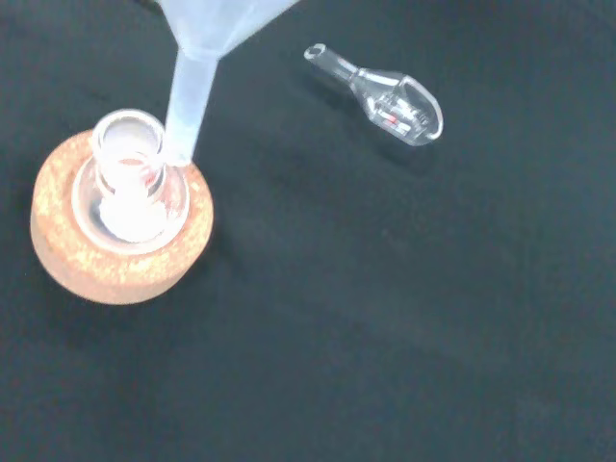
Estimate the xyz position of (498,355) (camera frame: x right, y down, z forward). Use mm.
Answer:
(119, 79, 377)

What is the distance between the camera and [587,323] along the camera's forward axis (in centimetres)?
42.6

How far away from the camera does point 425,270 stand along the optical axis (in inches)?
14.78

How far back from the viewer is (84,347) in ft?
0.874

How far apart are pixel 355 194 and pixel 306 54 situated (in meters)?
0.101

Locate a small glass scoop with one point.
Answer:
[385,91]

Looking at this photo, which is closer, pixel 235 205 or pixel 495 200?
pixel 235 205

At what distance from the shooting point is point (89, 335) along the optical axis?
269 millimetres

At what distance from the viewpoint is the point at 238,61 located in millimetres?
367

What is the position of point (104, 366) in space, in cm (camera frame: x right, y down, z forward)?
(-9.3, 6.1, 26.7)

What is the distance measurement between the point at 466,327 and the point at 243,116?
0.191 meters

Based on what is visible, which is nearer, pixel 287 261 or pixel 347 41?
pixel 287 261

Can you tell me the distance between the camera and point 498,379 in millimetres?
370

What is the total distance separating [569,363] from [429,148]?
17.5 centimetres

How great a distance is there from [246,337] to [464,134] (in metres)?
0.239

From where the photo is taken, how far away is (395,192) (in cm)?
38.8

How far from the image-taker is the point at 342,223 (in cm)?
35.8
